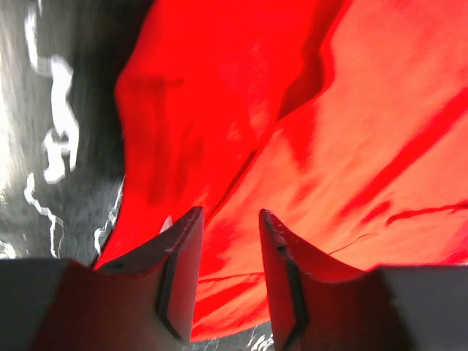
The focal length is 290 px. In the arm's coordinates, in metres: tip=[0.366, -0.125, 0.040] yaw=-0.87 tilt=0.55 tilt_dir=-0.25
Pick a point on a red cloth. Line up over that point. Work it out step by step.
Red cloth: at (317, 112)
Where the gripper would land: (213, 191)
Offset right in the picture ≈ 0.064 m
Offset up in the picture ≈ 0.040 m
Picture right, in the arm's axes = (cos(yaw), sin(yaw)) = (cos(-0.87), sin(-0.87)) = (0.645, -0.764)
Picture up, in the arm's axes = (-sin(yaw), cos(yaw)) = (0.764, 0.645)
Move = offset right × picture right + offset up × picture up = 0.064 × (0.645, -0.764) + 0.040 × (0.764, 0.645) = (0.072, -0.023) m
Target = tip + move = (0.366, -0.125) + (0.072, -0.023) = (0.438, -0.148) m
Distance to move = √(0.072² + (-0.023)²) = 0.076 m
Lined up already (within 0.02 m)? 0.076 ≥ 0.02, so no
